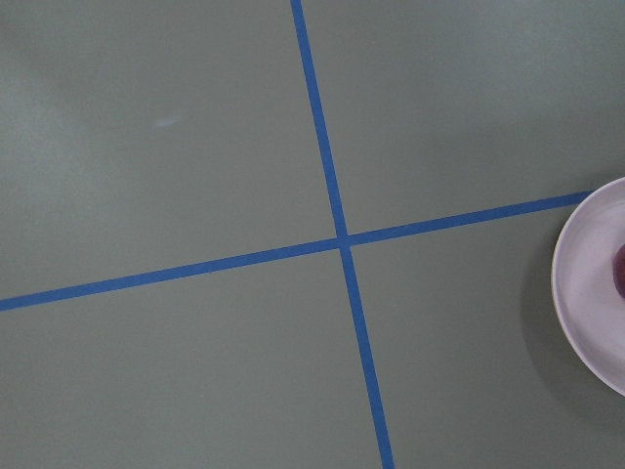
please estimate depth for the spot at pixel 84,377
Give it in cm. 39.6
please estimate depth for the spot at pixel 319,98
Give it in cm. 43.4
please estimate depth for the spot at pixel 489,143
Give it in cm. 42.7
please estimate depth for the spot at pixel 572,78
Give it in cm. 43.6
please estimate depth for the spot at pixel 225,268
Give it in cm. 41.0
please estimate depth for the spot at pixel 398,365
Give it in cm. 39.7
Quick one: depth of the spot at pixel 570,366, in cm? 39.7
